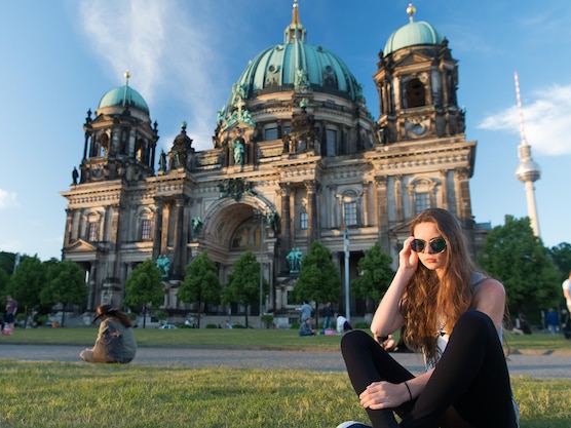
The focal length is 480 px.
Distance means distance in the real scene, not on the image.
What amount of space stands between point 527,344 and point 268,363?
31.3ft

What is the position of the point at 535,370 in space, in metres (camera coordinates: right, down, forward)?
(4.89, 3.05, 9.38)

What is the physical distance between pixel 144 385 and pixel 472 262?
407 cm

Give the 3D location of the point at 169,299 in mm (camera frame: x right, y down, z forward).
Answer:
(-10113, 7459, 41779)

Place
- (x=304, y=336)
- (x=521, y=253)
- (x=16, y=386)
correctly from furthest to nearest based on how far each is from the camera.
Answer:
1. (x=521, y=253)
2. (x=304, y=336)
3. (x=16, y=386)

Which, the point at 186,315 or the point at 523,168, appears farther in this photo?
the point at 523,168

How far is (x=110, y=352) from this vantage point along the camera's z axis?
8737 mm

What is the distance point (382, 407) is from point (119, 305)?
48259mm

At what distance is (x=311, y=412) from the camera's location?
4.33 meters

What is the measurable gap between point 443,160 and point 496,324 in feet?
122

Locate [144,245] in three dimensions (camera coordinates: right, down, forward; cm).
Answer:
(-1400, 316, 4732)

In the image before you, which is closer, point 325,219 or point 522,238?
point 522,238

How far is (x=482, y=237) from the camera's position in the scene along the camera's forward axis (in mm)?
39575

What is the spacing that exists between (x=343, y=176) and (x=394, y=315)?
3936cm

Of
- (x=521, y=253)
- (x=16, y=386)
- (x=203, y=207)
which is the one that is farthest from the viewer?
(x=203, y=207)

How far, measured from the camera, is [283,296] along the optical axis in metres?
38.1

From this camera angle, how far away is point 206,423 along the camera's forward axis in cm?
385

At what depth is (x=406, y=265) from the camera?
11.6 feet

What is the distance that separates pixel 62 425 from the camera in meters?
3.69

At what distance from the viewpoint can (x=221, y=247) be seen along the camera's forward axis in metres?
48.1

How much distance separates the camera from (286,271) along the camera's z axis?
1548 inches

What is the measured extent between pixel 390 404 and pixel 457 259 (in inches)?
43.8
